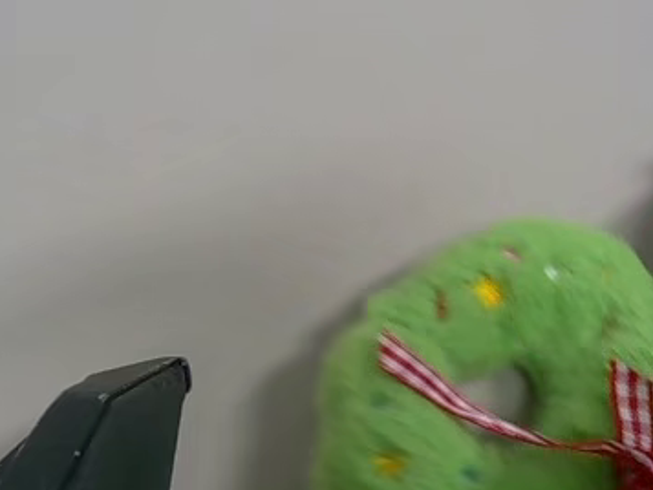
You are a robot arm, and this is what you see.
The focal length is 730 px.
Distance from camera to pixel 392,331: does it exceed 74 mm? yes
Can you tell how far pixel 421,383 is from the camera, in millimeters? 113 mm
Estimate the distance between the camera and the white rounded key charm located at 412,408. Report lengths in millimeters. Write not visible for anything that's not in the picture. not visible
